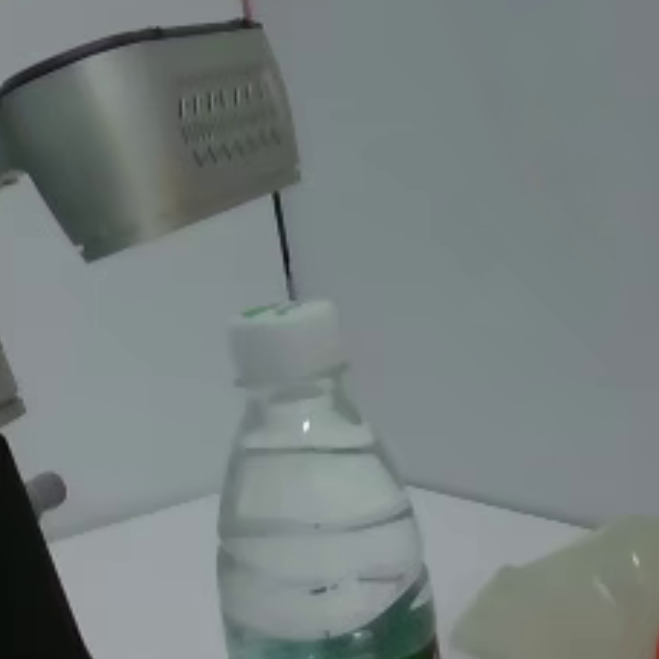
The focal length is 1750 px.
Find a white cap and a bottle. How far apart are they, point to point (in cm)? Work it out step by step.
White cap: at (287, 345), depth ~ 48.5 cm
Bottle: at (325, 593), depth ~ 47.9 cm
Difference in the image plane ~ 6.8 cm
Depth difference = 48.5 - 47.9 = 0.6 cm
Total distance = sqrt(difference in the image plane**2 + depth difference**2) = sqrt(6.8**2 + 0.6**2) = 6.8 cm
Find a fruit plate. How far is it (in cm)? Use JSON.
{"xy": [565, 628], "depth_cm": 60.6}
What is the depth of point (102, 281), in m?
1.014
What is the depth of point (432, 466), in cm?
97.0
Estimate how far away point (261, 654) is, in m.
0.485
